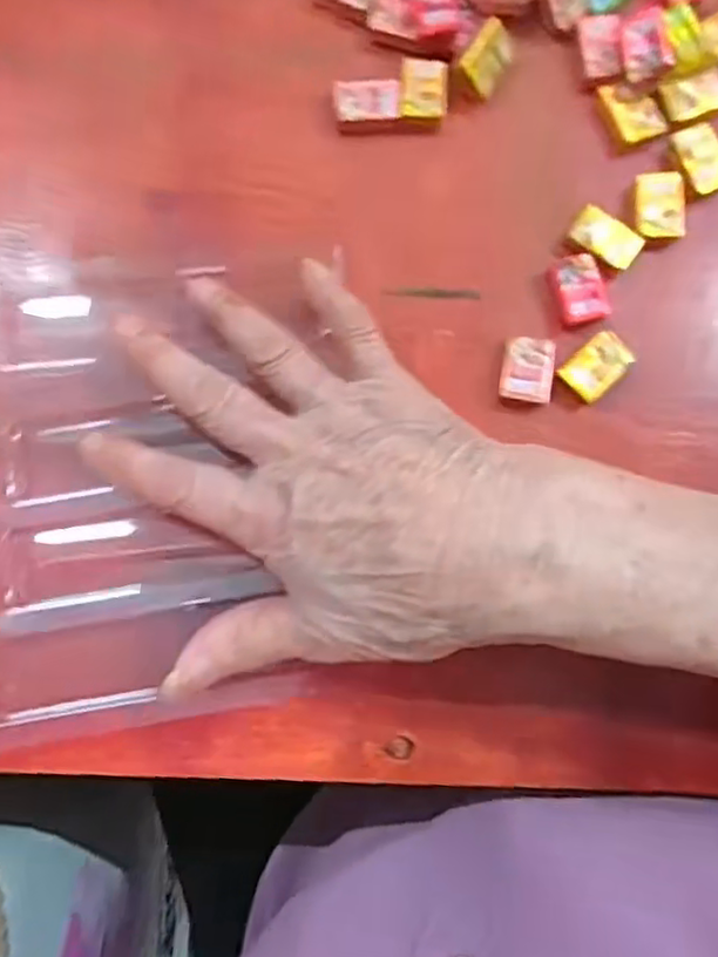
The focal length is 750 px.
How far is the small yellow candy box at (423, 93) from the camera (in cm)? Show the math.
Edge pixels: (423, 58), (423, 121)
Real span: about 2.4 cm
Apparent span = 121 - 58 = 63 px
Distance from the camera = focal length * real span / apparent span = 750 * 2.4 / 63 = 28.6 cm
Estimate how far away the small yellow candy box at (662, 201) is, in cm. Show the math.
Edge pixels: (659, 171), (659, 240)
Real span: about 2.7 cm
Apparent span = 240 - 171 = 69 px
Distance from the camera = focal length * real span / apparent span = 750 * 2.7 / 69 = 29.3 cm
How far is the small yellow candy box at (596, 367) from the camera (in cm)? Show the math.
Edge pixels: (571, 390), (623, 341)
Real span: about 2.7 cm
Apparent span = sqrt((623 - 571)^2 + (390 - 341)^2) = 71 px
Distance from the camera = focal length * real span / apparent span = 750 * 2.7 / 71 = 28.5 cm
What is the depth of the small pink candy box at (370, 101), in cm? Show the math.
Edge pixels: (331, 103), (400, 100)
Real span: about 2.7 cm
Apparent span = sqrt((400 - 331)^2 + (103 - 100)^2) = 69 px
Distance from the camera = focal length * real span / apparent span = 750 * 2.7 / 69 = 29.3 cm
